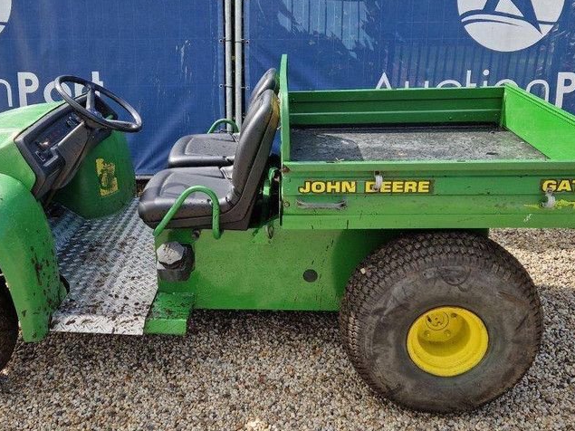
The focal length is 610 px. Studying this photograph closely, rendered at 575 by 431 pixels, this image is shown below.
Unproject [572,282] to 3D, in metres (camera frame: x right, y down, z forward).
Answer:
(1.77, 0.41, 3.88)

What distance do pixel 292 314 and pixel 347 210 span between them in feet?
3.77

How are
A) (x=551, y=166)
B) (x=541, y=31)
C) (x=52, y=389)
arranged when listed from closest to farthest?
1. (x=551, y=166)
2. (x=52, y=389)
3. (x=541, y=31)

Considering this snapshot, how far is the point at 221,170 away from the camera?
3.47 meters

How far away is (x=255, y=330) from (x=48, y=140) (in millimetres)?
1460

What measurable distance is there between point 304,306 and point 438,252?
2.51 feet

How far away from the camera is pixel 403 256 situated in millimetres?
2559

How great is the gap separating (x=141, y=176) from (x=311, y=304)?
299 centimetres

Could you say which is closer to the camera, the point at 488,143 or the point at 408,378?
the point at 408,378

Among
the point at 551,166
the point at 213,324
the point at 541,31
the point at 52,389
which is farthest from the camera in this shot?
the point at 541,31

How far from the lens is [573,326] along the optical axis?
3.36 m

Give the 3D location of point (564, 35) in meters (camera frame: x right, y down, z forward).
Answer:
(2.34, -1.52, 5.22)

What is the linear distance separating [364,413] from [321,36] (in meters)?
3.40

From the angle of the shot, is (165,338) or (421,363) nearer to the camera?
(421,363)

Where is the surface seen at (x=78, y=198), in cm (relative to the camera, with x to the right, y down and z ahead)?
(-122, -10, 348)

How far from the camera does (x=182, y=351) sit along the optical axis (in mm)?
3095

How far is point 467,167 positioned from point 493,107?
4.96 ft

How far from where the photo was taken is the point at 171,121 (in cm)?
531

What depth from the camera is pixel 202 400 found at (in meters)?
2.76

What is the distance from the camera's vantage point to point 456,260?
98.8 inches

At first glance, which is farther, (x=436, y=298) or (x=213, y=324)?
(x=213, y=324)

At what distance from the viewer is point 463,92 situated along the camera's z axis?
369cm

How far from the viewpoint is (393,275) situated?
100.0 inches
